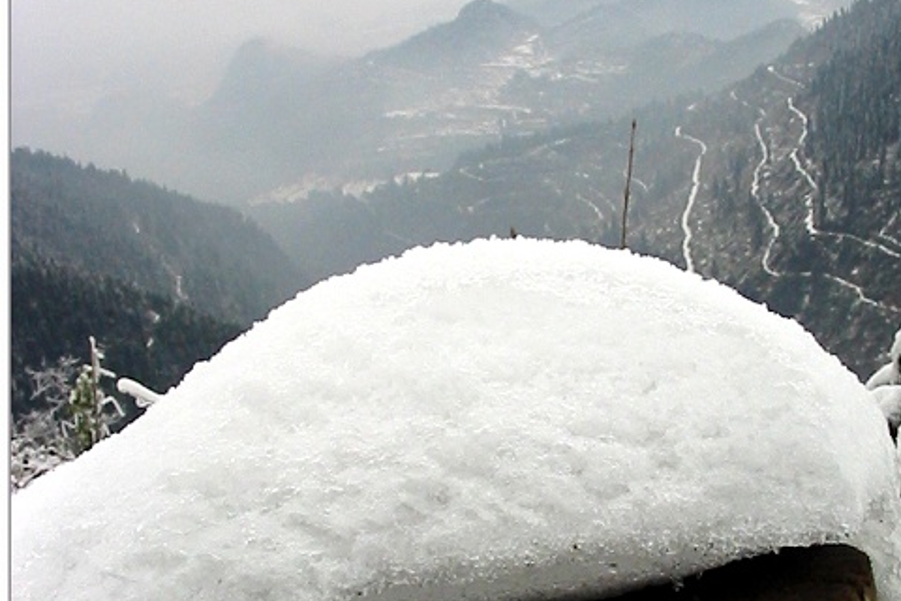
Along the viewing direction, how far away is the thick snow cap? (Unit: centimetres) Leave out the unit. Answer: 61.1
